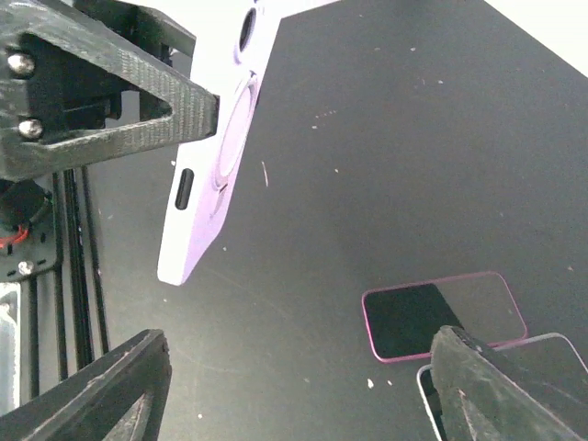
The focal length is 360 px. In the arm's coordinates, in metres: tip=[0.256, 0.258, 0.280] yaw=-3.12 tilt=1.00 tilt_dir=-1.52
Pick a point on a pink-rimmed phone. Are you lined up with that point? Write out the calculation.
Pink-rimmed phone: pixel (405, 314)
Spot straight below the gripper: (313, 411)
Gap right in the image: about 0.095 m
Gap up in the image: about 0.086 m
Image right, in the arm's axes = (cos(yaw), sin(yaw)) = (cos(-3.12), sin(-3.12)) = (-1.000, -0.022)
Image up, in the arm's axes = (-sin(yaw), cos(yaw)) = (0.022, -1.000)
Move = gap right * image right + gap up * image up = 0.095 * (-1.000, -0.022) + 0.086 * (0.022, -1.000) = (-0.093, -0.088) m
Target = tip + move = (0.256, 0.258) + (-0.093, -0.088) = (0.163, 0.170) m
Distance to move = sqrt((-0.093)^2 + (-0.088)^2) = 0.128 m
Lined up (within 0.02 m)? 0.128 >= 0.02, so no
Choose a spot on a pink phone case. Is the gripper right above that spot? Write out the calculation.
Pink phone case: pixel (476, 275)
Spot straight below the gripper: (313, 411)
Gap right in the image: about 0.174 m
Gap up in the image: about 0.125 m
Image right, in the arm's axes = (cos(yaw), sin(yaw)) = (cos(-3.12), sin(-3.12)) = (-1.000, -0.022)
Image up, in the arm's axes = (-sin(yaw), cos(yaw)) = (0.022, -1.000)
Move = gap right * image right + gap up * image up = 0.174 * (-1.000, -0.022) + 0.125 * (0.022, -1.000) = (-0.171, -0.129) m
Target = tip + move = (0.256, 0.258) + (-0.171, -0.129) = (0.085, 0.129) m
Distance to move = sqrt((-0.171)^2 + (-0.129)^2) = 0.214 m
Lined up (within 0.02 m)? 0.214 >= 0.02, so no
